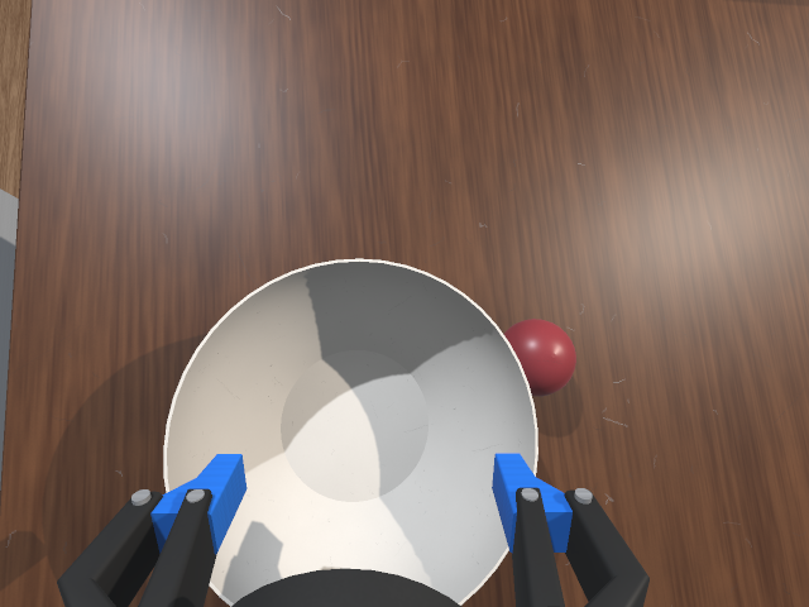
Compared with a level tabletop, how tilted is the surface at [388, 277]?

~74°.

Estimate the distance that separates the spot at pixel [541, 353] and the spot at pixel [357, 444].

~109 mm.

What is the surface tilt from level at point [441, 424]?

~41°.

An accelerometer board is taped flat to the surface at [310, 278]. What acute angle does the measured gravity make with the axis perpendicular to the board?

~78°.

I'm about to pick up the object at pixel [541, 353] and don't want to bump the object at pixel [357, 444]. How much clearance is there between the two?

~18 mm.

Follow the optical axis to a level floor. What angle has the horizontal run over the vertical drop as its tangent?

~13°.

